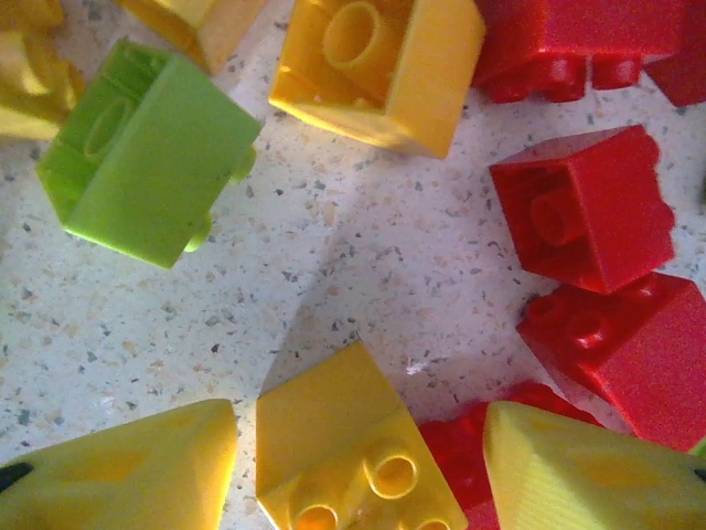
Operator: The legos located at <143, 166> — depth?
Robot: 0.067 metres
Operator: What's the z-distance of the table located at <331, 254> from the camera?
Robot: 0.110 metres
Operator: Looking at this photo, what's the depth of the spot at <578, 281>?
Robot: 0.099 metres
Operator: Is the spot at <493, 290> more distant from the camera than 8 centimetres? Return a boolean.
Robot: True
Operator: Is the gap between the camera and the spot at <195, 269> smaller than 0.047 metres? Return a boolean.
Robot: False
